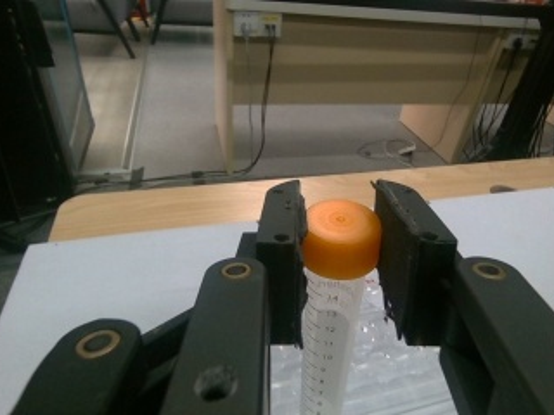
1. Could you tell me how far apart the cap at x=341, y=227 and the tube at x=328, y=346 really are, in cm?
Approx. 4.1 cm
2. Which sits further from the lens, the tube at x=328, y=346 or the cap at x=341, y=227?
The tube
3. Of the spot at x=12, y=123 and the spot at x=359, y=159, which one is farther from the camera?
The spot at x=359, y=159
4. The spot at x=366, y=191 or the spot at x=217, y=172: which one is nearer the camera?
The spot at x=366, y=191
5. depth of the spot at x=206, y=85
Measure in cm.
Approx. 263.7 cm
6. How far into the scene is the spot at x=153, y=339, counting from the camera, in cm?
Approx. 6.4 cm
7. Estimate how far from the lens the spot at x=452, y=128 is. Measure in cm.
Approx. 181.9 cm
